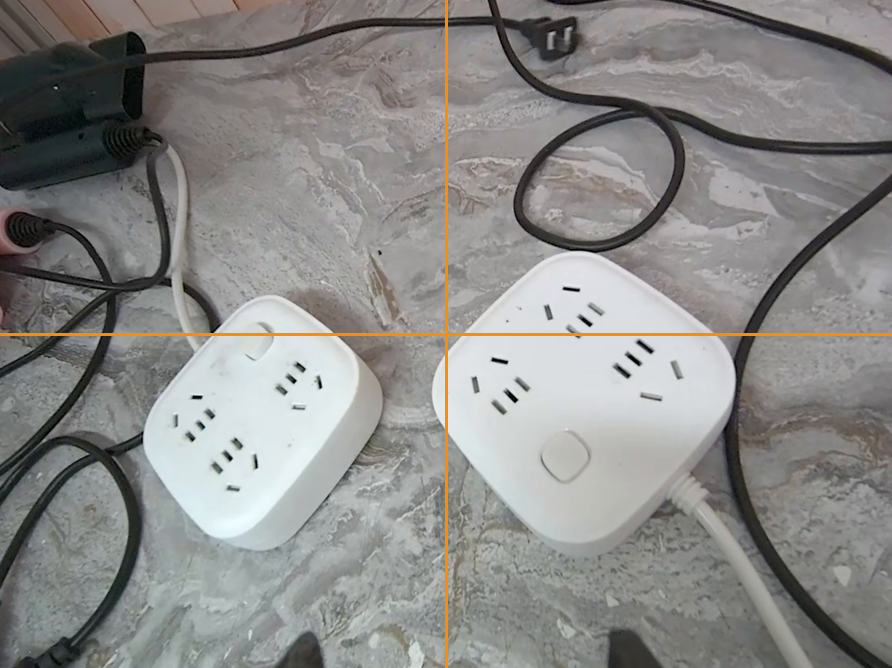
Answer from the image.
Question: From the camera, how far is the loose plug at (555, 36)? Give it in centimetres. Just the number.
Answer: 35.1

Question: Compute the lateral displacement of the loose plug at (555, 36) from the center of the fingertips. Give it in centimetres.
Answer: right: 5.3

